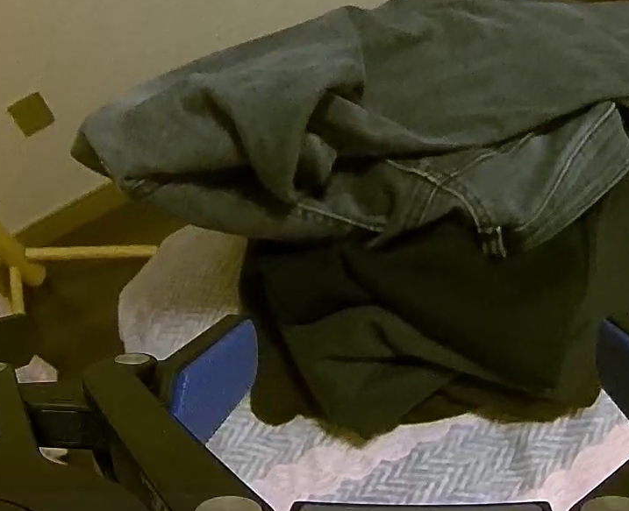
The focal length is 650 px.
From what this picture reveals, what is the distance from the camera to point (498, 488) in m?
0.360

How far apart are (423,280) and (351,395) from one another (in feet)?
0.272

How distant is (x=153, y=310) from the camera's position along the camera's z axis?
52.5cm

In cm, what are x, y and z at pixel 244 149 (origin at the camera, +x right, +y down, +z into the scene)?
(-3.7, -5.3, 33.0)

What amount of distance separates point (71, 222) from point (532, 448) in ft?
4.210

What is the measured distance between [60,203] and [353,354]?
1206 millimetres

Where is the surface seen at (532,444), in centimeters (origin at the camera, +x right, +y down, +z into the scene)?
(12.8, 11.9, 37.0)

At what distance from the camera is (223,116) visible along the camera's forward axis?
328mm

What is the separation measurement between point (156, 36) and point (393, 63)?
3.001 feet

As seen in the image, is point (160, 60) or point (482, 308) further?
point (160, 60)

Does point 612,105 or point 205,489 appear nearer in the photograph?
point 205,489

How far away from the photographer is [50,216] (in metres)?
1.413

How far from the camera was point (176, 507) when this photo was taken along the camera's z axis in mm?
65

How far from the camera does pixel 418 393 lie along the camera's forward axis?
37.5 cm

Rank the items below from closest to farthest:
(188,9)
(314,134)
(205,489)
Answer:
(205,489) < (314,134) < (188,9)

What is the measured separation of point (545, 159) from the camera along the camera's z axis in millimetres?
376

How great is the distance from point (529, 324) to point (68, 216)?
4.203 feet

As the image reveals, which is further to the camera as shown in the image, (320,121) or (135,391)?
(320,121)

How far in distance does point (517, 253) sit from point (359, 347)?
0.358ft

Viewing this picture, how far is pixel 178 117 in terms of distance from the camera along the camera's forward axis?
13.18 inches

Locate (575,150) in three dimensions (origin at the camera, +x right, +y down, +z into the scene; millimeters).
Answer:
(160, -64, 375)

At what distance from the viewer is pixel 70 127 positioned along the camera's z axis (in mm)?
1275

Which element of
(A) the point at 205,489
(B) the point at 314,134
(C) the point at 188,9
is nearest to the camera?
(A) the point at 205,489
